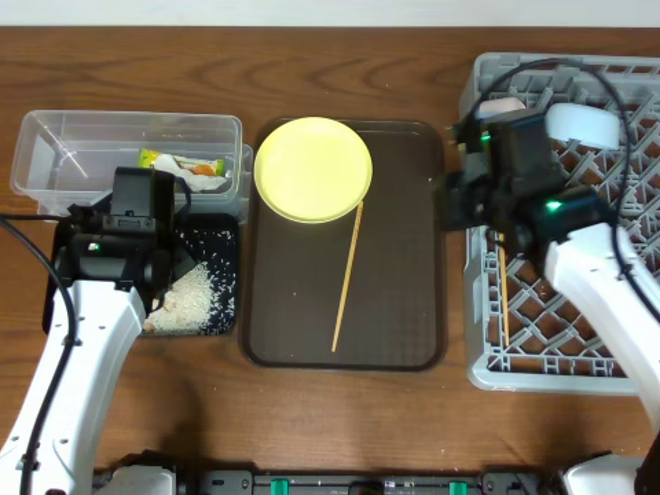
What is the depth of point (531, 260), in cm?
58.5
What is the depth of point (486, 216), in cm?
68.5
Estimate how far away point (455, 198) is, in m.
0.721
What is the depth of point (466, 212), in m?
0.727
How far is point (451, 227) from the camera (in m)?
0.727
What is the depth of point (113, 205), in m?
0.599
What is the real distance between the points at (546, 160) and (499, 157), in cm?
4.4
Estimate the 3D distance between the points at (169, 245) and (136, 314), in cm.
20.2
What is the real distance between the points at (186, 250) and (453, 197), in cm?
31.4
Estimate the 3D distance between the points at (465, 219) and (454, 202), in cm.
2.5
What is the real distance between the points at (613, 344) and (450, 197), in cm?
27.1
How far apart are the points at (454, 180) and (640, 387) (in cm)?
31.4
